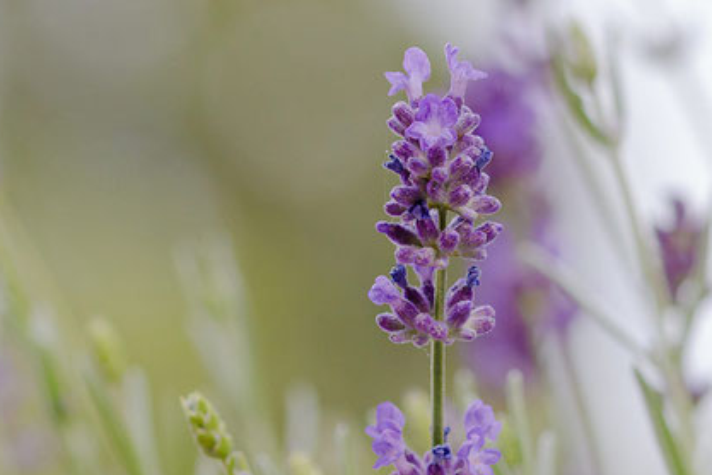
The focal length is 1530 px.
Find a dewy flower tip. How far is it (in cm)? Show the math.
Position in the image: (434, 205)
Endpoints: (434, 339), (448, 45)
Size in pixels = √((448 − 434)² + (339 − 45)²) = 294 px
True size ≈ 4.1 cm
Distance = focal length × true size ÷ size in pixels = 1530 × 4.1 ÷ 294 = 21.3 cm
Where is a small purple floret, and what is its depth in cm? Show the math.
Position in the image: (437, 462)
Endpoints: (378, 458), (497, 462)
Size in pixels = √((497 − 378)² + (462 − 458)²) = 119 px
True size ≈ 1.7 cm
Distance = focal length × true size ÷ size in pixels = 1530 × 1.7 ÷ 119 = 21.9 cm
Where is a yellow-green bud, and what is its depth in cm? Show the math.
Position in the image: (106, 349)
Endpoints: (96, 318), (116, 381)
Size in pixels = √((116 − 96)² + (381 − 318)²) = 66 px
True size ≈ 1.2 cm
Distance = focal length × true size ÷ size in pixels = 1530 × 1.2 ÷ 66 = 27.8 cm
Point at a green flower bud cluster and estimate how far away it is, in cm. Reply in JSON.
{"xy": [221, 446], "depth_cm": 22.4}
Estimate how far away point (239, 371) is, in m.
0.348
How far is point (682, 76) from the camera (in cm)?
39.6
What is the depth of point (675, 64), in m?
0.403
